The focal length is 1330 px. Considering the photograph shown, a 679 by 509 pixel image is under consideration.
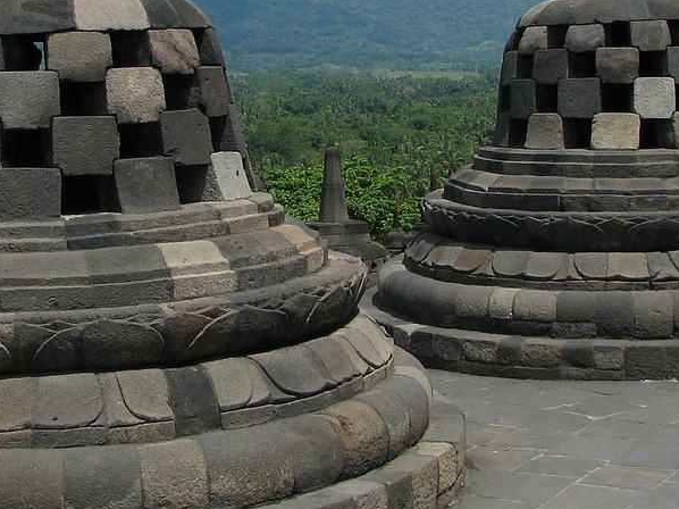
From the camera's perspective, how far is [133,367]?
5.52 m

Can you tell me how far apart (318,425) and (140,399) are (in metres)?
0.79

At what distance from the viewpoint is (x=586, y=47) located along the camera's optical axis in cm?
974

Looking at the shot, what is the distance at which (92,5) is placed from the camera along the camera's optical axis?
5.86 m

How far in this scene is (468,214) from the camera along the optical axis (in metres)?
9.77

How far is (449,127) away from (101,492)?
244 feet

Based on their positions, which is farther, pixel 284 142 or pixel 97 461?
pixel 284 142

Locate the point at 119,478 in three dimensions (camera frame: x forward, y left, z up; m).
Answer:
(5.16, 0.85, -0.87)

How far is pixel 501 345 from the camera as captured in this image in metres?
9.16

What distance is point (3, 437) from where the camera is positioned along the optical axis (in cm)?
525

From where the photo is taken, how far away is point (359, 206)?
40.8 meters

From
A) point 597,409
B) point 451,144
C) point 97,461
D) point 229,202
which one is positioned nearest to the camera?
point 97,461

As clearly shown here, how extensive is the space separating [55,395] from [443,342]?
14.6ft

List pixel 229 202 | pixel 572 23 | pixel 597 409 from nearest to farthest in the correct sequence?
1. pixel 229 202
2. pixel 597 409
3. pixel 572 23

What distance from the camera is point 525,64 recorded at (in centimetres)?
1005

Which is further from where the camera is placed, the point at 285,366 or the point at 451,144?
the point at 451,144

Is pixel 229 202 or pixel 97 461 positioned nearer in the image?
pixel 97 461

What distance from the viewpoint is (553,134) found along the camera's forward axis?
986 cm

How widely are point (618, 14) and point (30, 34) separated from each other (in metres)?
5.20

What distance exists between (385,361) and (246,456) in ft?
3.97

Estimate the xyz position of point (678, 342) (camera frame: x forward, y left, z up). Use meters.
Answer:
(8.98, -2.24, -0.58)

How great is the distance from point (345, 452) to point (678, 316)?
402 cm

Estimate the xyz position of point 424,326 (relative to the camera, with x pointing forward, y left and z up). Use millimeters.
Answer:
(9703, -608, -517)
